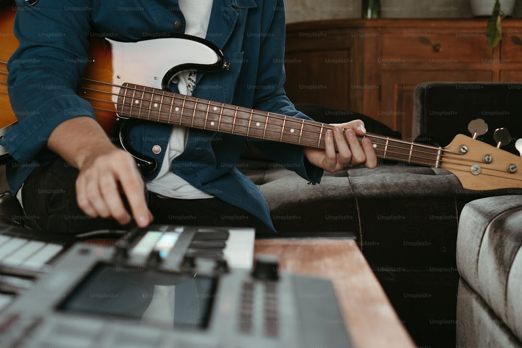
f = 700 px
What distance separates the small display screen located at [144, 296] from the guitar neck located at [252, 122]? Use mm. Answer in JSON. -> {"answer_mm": 515}
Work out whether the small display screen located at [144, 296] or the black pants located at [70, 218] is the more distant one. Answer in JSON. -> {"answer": "black pants"}
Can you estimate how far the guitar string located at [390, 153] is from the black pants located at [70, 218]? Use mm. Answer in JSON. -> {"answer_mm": 594}
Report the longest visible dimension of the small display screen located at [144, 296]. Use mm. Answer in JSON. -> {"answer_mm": 166}
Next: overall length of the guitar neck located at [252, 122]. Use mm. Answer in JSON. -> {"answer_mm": 598}
